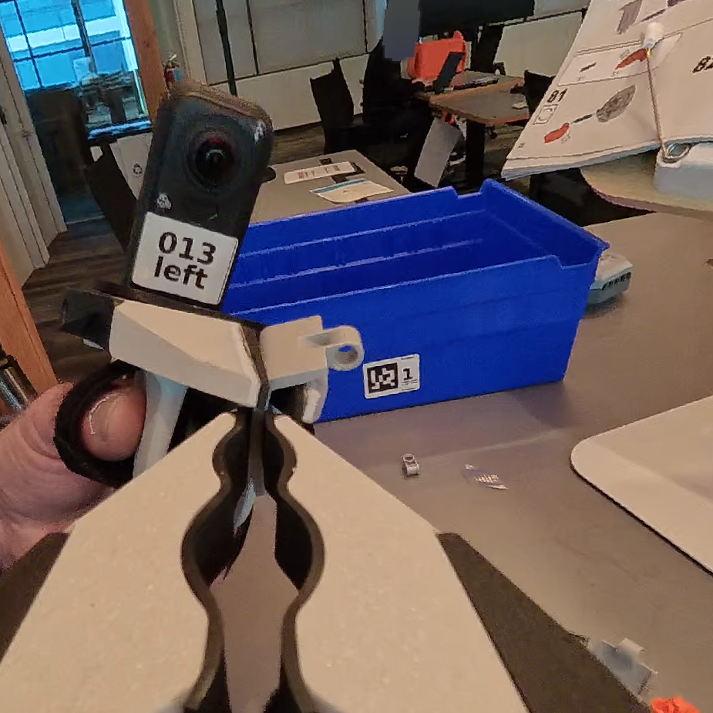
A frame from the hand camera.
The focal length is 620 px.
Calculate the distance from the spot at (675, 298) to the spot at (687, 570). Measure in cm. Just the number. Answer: 33.9
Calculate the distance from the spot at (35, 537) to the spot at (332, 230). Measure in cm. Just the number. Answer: 44.0
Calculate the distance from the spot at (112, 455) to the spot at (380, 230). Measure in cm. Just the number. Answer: 47.9
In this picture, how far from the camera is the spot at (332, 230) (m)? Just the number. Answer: 0.617
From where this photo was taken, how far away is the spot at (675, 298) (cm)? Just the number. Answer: 61.3
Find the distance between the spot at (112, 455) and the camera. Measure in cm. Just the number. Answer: 17.4
